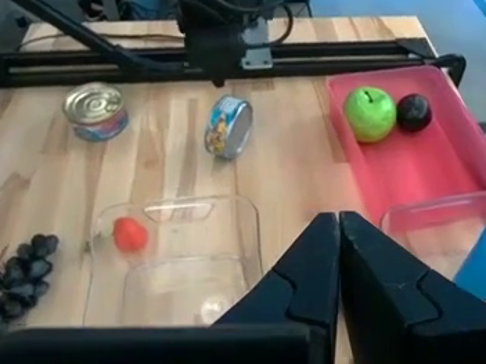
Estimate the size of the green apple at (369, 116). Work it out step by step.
Physical size ≈ 7.9 cm
Edges: (369, 87), (369, 141)
Size in the image = 141 - 87 = 54 px
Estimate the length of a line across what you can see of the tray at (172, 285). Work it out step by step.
Physical size ≈ 19.6 cm
Edges: (93, 265), (259, 258)
Size in the image = √((259 - 93)² + (265 - 258)²) = 166 px
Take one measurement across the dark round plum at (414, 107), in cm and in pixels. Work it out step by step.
Physical size ≈ 5.5 cm
Edges: (414, 94), (414, 130)
Size in the image = 130 - 94 = 36 px
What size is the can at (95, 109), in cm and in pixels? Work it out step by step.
Physical size ≈ 9.1 cm
Edges: (83, 84), (109, 137)
Size in the image = √((109 - 83)² + (137 - 84)²) = 59 px
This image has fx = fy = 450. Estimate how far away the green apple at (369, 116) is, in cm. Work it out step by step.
Distance from the camera = focal length × physical size / size in the image = 450 × 7.9 / 54 = 65.8 cm
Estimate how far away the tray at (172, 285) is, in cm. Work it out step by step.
Distance from the camera = focal length × physical size / size in the image = 450 × 19.6 / 166 = 53.1 cm
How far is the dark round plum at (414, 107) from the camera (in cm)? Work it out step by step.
Distance from the camera = focal length × physical size / size in the image = 450 × 5.5 / 36 = 68.8 cm
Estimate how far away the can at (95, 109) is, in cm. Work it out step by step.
Distance from the camera = focal length × physical size / size in the image = 450 × 9.1 / 59 = 69.4 cm
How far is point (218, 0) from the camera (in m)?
0.447
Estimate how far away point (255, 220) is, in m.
0.591
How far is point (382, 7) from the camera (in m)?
2.713
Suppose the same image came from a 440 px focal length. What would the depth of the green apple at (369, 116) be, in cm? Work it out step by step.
Distance from the camera = focal length × physical size / size in the image = 440 × 7.9 / 54 = 64.4 cm
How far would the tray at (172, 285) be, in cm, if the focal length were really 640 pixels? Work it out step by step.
Distance from the camera = focal length × physical size / size in the image = 640 × 19.6 / 166 = 75.6 cm
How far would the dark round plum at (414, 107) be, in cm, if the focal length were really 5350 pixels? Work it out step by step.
Distance from the camera = focal length × physical size / size in the image = 5350 × 5.5 / 36 = 817.4 cm
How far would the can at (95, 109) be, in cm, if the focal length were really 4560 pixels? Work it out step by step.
Distance from the camera = focal length × physical size / size in the image = 4560 × 9.1 / 59 = 703.3 cm
